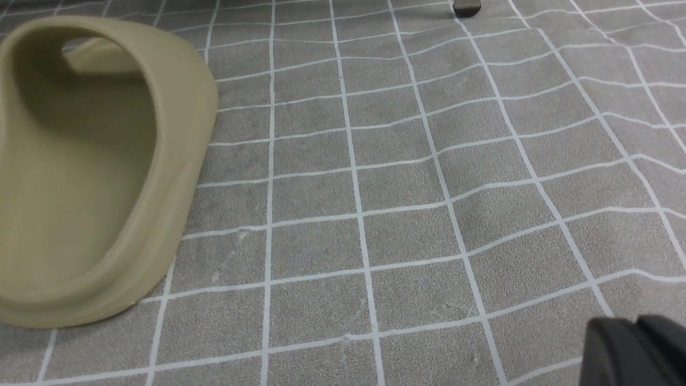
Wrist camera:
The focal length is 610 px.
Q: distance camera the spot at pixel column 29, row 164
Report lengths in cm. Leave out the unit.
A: 34.3
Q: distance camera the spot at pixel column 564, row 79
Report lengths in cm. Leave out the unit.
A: 40.1
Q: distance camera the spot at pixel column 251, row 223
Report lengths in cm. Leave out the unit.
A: 33.6
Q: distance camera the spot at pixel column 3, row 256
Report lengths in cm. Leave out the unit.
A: 29.8
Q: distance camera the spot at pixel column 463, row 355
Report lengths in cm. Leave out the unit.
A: 25.8
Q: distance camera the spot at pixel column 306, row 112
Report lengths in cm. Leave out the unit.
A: 41.1
